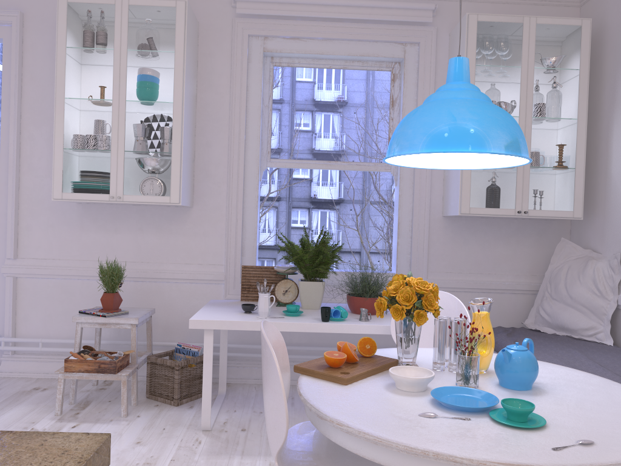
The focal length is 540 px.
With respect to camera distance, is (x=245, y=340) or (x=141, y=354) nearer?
(x=141, y=354)

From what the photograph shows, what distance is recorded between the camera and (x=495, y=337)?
336 centimetres

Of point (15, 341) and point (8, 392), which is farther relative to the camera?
point (15, 341)

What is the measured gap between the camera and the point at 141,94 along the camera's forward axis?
3425mm

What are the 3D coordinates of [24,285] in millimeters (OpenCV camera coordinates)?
(-2032, 373, 3821)

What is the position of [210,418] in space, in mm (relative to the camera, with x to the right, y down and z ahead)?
(-537, 1001, 2896)

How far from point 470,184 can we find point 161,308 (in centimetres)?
230

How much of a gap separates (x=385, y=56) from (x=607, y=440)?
123 inches

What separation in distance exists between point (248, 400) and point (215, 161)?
1652 millimetres

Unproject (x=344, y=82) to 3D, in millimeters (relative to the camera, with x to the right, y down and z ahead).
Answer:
(255, -1121, 4002)

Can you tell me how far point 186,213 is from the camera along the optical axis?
384cm

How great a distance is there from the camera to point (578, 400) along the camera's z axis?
5.49 ft

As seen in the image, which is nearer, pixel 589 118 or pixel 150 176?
pixel 150 176

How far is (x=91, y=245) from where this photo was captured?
12.6ft

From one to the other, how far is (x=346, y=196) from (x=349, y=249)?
0.72m

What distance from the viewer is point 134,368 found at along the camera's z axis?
3197mm

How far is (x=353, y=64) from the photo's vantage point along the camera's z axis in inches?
157

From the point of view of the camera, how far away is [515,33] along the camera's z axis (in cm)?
348

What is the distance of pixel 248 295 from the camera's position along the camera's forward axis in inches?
140

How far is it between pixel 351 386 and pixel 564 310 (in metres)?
2.31

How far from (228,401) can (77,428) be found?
35.2 inches
